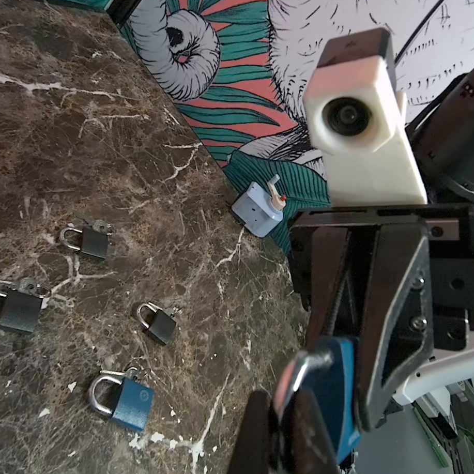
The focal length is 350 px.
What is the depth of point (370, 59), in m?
0.141
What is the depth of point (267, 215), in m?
0.660
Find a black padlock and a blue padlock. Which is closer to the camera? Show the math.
Black padlock: pixel (161, 324), depth ≈ 41.4 cm
Blue padlock: pixel (133, 404), depth ≈ 34.2 cm
Depths: 34.2 < 41.4
Answer: blue padlock
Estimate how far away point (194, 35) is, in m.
0.732
